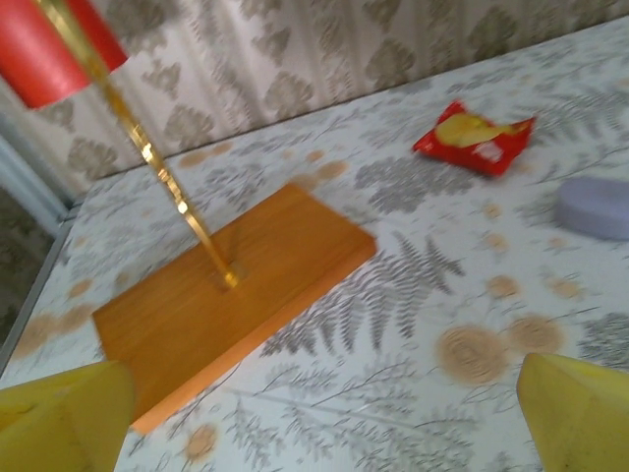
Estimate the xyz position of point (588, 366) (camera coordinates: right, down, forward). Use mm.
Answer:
(55, 26, 77)

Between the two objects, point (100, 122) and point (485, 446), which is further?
point (100, 122)

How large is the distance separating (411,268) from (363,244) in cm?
4.1

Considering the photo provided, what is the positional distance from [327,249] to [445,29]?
37.1 centimetres

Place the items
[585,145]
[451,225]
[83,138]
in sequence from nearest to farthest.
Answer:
[451,225]
[585,145]
[83,138]

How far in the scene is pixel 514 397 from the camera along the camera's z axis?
8.36 inches

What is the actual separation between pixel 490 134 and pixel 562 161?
0.218ft

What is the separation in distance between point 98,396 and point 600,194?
31.5 cm

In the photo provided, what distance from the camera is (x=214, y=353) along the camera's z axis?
0.259 meters

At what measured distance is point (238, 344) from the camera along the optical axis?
10.34 inches

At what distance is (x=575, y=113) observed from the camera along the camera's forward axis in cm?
38.1

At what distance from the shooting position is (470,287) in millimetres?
269

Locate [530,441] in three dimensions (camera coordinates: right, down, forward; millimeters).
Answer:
(110, 106, 196)

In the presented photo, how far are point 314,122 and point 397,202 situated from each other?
20.1 centimetres

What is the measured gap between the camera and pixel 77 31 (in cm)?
16.3

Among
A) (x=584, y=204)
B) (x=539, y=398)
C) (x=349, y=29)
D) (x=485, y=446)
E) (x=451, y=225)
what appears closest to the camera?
(x=539, y=398)

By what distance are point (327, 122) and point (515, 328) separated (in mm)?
340

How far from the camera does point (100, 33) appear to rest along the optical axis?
0.835 ft

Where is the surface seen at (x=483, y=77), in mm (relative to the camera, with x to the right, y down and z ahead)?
(208, -201, 479)

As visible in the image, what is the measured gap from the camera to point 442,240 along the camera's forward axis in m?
0.305

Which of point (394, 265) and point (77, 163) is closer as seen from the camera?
point (394, 265)

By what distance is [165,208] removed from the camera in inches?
17.16

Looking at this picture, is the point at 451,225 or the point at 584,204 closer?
the point at 584,204
